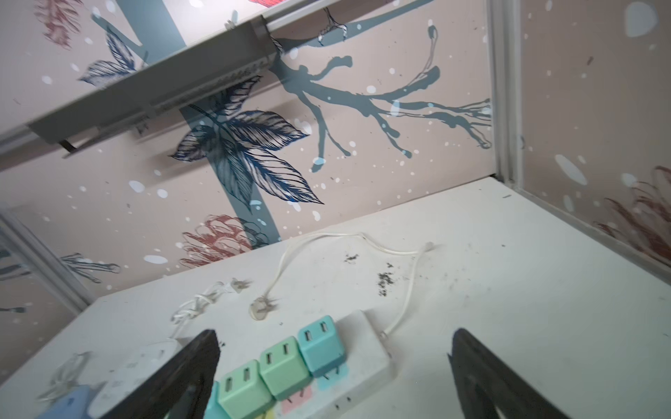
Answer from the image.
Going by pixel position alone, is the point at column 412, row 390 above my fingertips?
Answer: no
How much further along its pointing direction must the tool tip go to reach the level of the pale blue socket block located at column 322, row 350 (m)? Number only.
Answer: 0.092
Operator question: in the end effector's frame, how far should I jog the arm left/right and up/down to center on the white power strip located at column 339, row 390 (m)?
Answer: right by 0.007, down by 0.176
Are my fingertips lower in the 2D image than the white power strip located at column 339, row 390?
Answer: no
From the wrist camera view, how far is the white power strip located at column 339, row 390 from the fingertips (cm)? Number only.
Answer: 19.1
